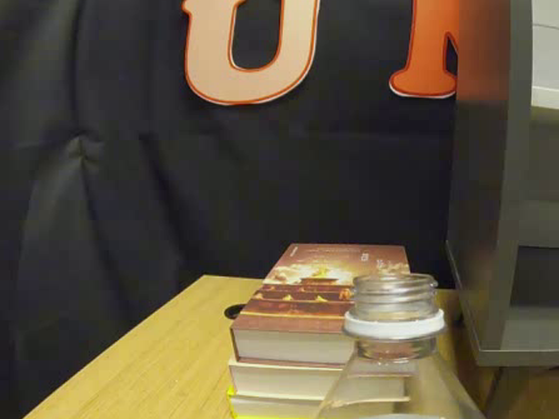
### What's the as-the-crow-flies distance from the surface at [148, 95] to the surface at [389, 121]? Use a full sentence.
The straight-line distance between the surface at [148, 95] and the surface at [389, 121] is 0.555 meters.

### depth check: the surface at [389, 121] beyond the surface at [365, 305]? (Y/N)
Y

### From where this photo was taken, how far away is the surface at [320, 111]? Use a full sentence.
The range from the camera to the surface at [320, 111] is 0.721 meters.

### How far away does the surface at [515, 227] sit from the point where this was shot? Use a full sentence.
In camera coordinates, the surface at [515, 227] has a depth of 0.237 meters.

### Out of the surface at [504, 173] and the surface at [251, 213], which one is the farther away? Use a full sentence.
Of the two, the surface at [504, 173] and the surface at [251, 213], the farther is the surface at [251, 213].

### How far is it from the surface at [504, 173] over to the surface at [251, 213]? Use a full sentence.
The distance separating the surface at [504, 173] and the surface at [251, 213] is roughly 0.630 meters.

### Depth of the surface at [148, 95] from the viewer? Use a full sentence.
The surface at [148, 95] lies at roughly 0.870 meters from the camera.

